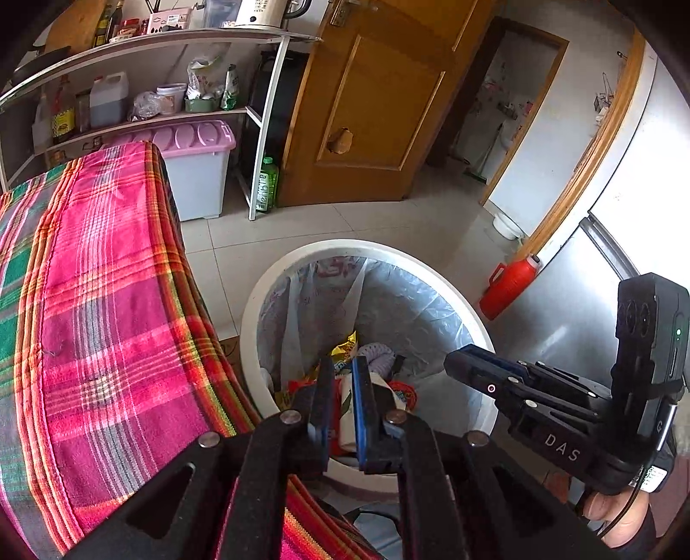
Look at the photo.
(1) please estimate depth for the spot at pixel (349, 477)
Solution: about 134 millimeters
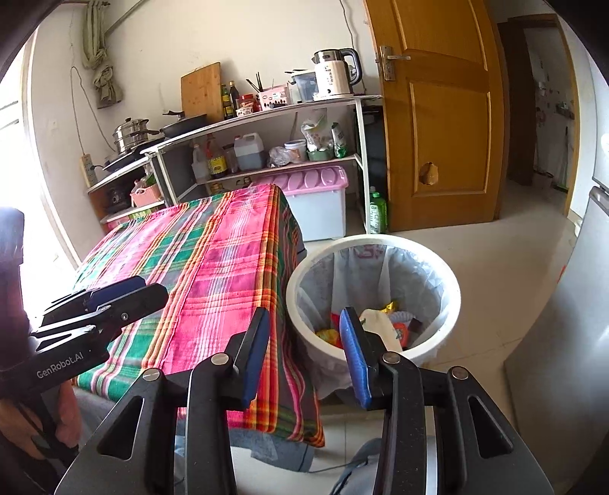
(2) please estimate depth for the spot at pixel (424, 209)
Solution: about 1144 millimeters
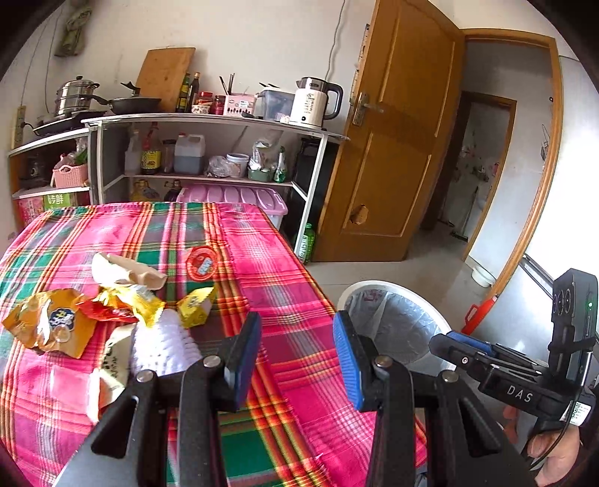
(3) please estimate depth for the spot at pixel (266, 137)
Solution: about 1026 millimeters
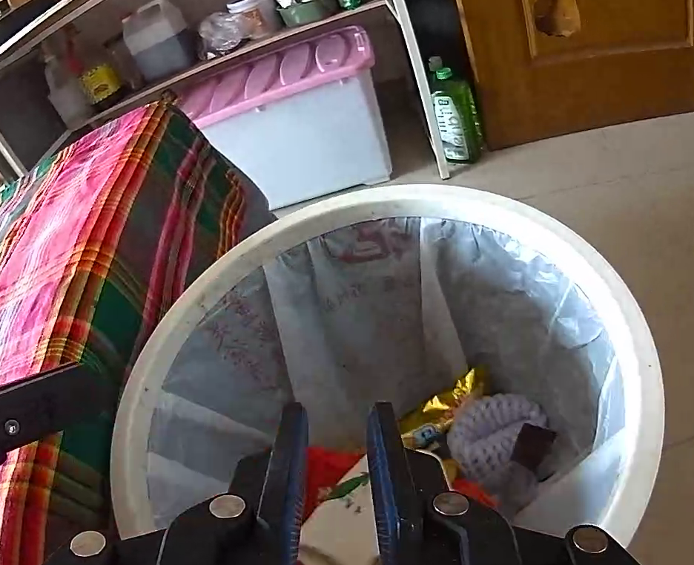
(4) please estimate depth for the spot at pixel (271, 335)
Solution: about 277 millimeters
